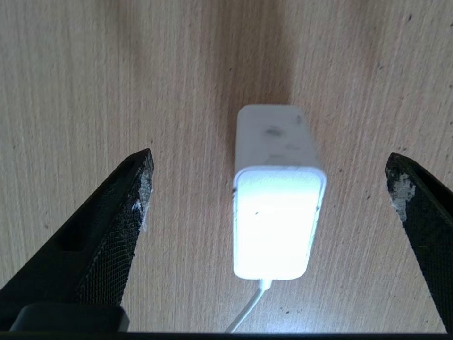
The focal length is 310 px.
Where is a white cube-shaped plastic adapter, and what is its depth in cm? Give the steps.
Pixel: (280, 176)
Endpoints: (233, 191), (323, 193)
Size in the image = sqrt((323 - 233)^2 + (193 - 191)^2) = 90 px
Real size: about 3.0 cm
Depth = focal length * real size / size in the image = 310 * 3.0 / 90 = 10.3 cm
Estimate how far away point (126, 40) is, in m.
0.150
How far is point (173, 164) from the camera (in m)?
0.174
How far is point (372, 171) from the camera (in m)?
0.174
